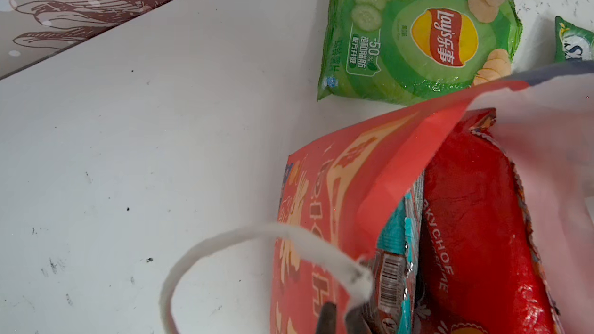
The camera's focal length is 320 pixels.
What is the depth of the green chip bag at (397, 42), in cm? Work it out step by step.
Real size: about 21.0 cm
Endpoints: (326, 31), (511, 62)
Size in pixels = sqrt((511 - 326)^2 + (62 - 31)^2) = 188 px
Depth = focal length * real size / size in pixels = 320 * 21.0 / 188 = 35.7 cm
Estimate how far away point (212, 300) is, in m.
0.330
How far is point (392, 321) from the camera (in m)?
0.221
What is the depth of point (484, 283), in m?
0.191
